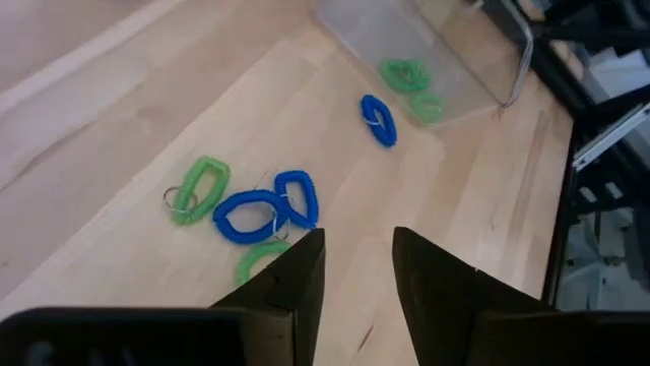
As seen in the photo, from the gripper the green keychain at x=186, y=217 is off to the left.
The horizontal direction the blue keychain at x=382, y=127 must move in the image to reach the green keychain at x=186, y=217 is left.
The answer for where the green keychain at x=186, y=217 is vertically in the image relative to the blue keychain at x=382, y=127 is down.
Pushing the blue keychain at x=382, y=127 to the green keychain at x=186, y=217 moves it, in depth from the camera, closer
